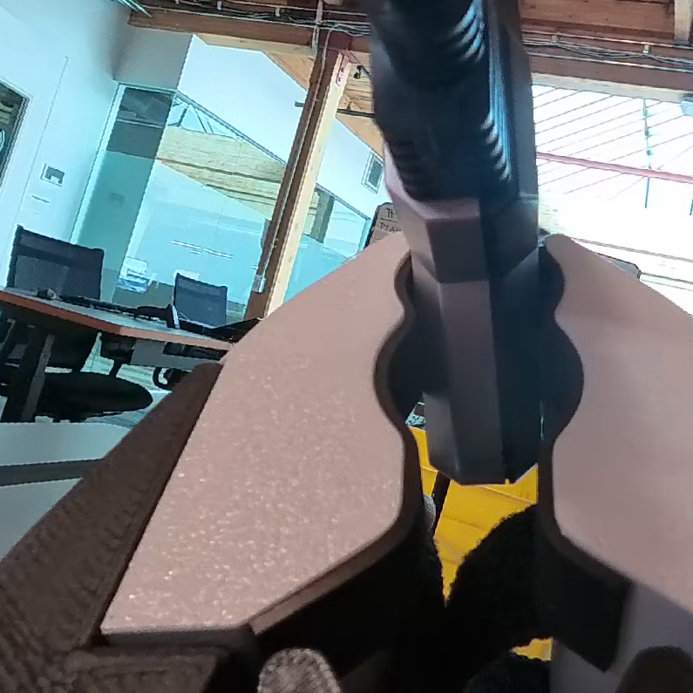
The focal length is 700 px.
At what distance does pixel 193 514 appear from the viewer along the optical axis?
0.080 m

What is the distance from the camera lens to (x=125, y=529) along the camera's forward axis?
0.079 meters

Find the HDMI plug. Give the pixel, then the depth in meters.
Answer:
(467, 326), 0.101 meters

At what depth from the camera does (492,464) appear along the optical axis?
0.368ft

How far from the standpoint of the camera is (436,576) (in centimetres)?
13.7

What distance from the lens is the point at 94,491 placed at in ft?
0.276

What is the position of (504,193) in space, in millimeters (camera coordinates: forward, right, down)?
(89, 21, -20)

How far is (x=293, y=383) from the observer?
94 millimetres

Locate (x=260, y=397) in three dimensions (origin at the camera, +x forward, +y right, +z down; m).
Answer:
(0.093, -0.009, 0.006)

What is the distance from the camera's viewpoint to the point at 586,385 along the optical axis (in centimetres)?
8.6

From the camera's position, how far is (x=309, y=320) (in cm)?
10.5
